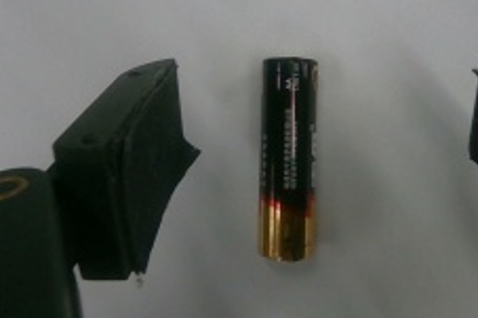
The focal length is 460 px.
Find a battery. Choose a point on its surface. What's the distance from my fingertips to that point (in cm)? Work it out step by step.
Where the fingertips would meet: at (330, 125), depth: about 11.2 cm
Battery: at (287, 209), depth: about 11.1 cm
Forward = object depth - fingertip depth = 11.1 - 11.2 = -0.1 cm
Right of the fingertips: about -1.0 cm
Down from the fingertips: about 2.0 cm
Total distance = sqrt(forward^2 + right^2 + down^2) = sqrt((-0.1)^2 + (-1.0)^2 + 2.0^2) = 2.2 cm
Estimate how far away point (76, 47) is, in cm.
12.9
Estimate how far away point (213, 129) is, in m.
0.125
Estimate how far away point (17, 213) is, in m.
0.062
